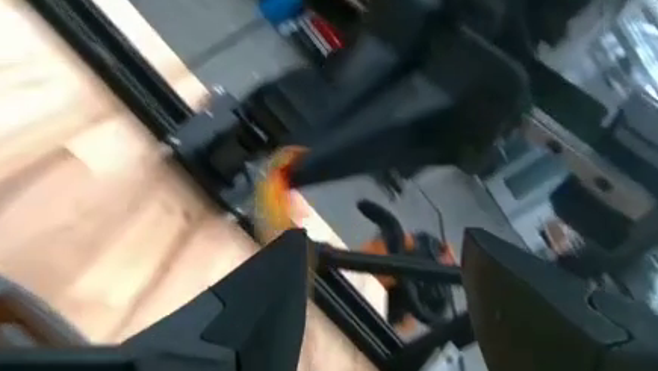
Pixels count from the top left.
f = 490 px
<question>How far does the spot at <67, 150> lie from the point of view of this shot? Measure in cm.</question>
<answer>Roughly 44.6 cm.</answer>
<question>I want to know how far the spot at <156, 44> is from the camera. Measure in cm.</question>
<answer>Roughly 68.2 cm.</answer>
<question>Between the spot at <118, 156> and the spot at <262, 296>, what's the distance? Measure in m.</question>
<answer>Roughly 0.470 m.</answer>
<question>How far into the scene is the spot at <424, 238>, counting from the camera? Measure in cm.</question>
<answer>Roughly 221.5 cm.</answer>
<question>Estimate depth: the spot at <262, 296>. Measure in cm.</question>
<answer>Roughly 7.4 cm.</answer>
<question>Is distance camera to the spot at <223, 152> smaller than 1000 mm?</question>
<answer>Yes.</answer>
